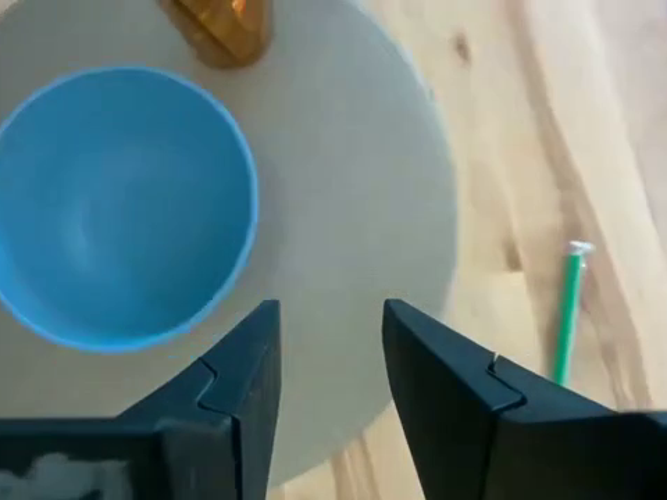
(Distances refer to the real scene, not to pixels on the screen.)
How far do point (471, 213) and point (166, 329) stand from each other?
7.91 inches

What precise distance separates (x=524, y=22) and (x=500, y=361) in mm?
313

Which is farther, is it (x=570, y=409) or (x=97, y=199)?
(x=97, y=199)

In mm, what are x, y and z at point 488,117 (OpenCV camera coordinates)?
(102, -88, 309)

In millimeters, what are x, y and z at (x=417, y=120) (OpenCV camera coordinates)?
(55, -87, 306)

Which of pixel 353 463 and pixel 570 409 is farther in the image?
pixel 353 463

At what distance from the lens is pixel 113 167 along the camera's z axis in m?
0.275

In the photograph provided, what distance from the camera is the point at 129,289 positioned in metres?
0.274

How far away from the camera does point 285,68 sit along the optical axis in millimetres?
308

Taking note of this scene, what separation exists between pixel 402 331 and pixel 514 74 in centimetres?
27.9

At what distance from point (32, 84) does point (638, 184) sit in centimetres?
41.5

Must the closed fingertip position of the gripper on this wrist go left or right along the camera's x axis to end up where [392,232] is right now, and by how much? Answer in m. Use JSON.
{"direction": "right", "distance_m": 0.035}

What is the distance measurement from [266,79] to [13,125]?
156 millimetres

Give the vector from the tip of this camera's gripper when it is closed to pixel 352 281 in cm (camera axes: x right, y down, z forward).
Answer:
(0.9, 0.2, 18.3)

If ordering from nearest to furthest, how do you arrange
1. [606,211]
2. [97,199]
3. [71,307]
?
1. [71,307]
2. [97,199]
3. [606,211]

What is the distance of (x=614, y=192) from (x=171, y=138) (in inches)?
11.17

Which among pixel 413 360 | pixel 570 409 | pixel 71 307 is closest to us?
pixel 570 409

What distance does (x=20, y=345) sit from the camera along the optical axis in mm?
281

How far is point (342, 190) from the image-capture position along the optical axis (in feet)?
0.983

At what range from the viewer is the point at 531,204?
30.3cm

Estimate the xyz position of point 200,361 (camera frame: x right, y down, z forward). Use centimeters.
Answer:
(-2.2, 1.8, 7.3)

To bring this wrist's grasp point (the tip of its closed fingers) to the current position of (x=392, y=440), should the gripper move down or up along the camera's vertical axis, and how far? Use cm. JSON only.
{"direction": "down", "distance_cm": 10.0}

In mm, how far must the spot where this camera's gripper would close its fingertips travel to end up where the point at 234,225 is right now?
171

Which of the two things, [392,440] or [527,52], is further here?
[527,52]

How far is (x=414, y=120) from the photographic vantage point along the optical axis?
0.306 m

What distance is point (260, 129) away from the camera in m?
0.303

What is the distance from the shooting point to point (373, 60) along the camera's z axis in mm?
310
